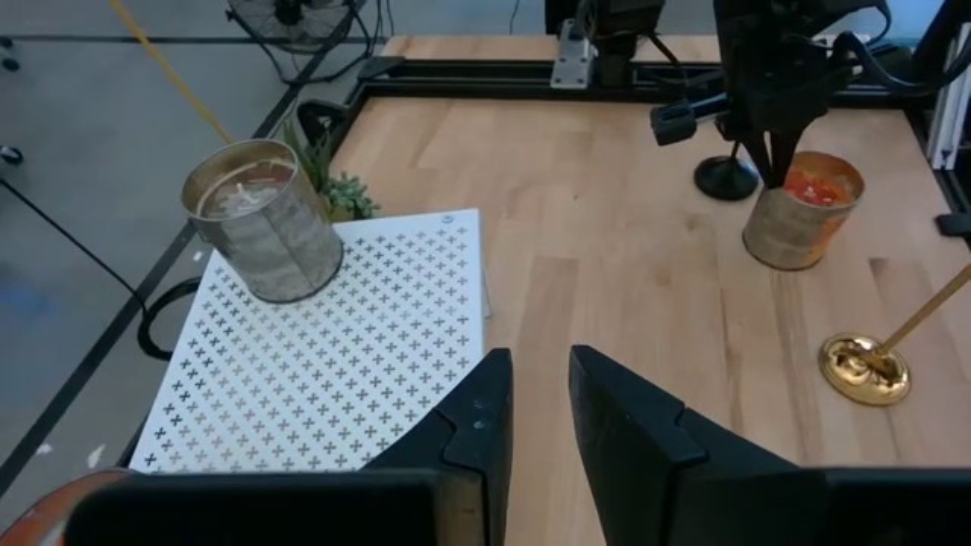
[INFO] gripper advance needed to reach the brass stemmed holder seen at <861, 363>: 26.9 cm.
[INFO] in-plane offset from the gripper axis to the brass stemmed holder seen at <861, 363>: 30.5 cm to the right / 15.5 cm down.
